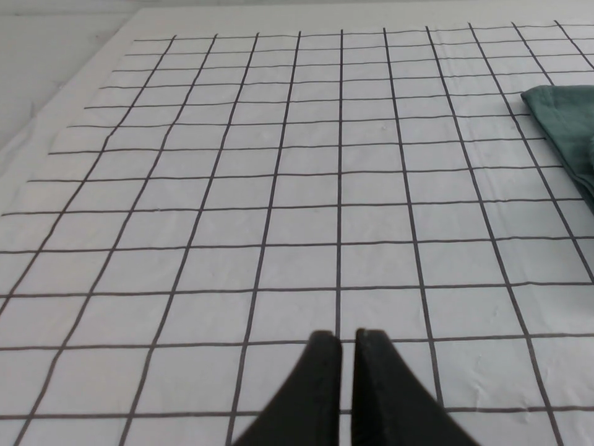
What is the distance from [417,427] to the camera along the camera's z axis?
77 millimetres

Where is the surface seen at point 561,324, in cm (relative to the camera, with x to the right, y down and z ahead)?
(13.8, 5.3, 28.3)

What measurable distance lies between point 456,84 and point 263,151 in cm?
19.9

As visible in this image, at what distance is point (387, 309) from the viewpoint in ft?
0.997

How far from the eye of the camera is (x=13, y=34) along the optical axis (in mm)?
749

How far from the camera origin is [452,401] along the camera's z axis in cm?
25.5

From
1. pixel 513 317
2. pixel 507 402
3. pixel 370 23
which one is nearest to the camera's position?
pixel 507 402

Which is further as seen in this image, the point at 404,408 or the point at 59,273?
the point at 59,273

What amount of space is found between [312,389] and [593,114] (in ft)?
1.417

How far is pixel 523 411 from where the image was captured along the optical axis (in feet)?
0.813

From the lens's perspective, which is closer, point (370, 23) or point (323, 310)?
point (323, 310)

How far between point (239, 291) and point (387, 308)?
86 mm

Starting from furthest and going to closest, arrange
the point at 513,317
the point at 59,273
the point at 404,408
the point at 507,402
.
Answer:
the point at 59,273
the point at 513,317
the point at 507,402
the point at 404,408

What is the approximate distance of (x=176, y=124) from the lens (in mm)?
492

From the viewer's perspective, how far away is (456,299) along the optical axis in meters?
0.304

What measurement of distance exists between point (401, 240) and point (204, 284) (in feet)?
0.404

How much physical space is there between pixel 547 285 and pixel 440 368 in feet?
0.284

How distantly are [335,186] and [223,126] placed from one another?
0.135 m

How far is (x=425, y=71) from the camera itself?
53.8cm

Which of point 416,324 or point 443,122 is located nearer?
point 416,324

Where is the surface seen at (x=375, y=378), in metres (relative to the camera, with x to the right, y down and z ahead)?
(0.013, 0.026, 0.092)

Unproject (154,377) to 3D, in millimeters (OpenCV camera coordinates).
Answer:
(-70, 77, 284)

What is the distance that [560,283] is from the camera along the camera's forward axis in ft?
1.003
